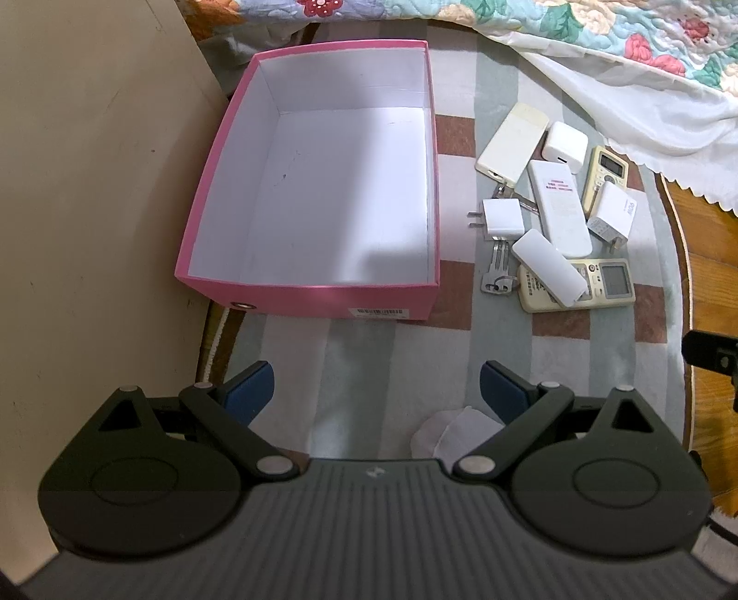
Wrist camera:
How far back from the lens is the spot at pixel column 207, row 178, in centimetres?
approximately 27.1 cm
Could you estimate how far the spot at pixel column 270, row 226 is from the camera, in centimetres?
approximately 36.2 cm
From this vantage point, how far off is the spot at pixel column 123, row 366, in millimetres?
approximately 215 mm
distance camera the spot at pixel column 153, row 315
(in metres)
approximately 0.255 m
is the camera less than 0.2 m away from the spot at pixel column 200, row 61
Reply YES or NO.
NO
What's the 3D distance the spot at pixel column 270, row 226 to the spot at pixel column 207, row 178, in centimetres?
approximately 10.2 cm
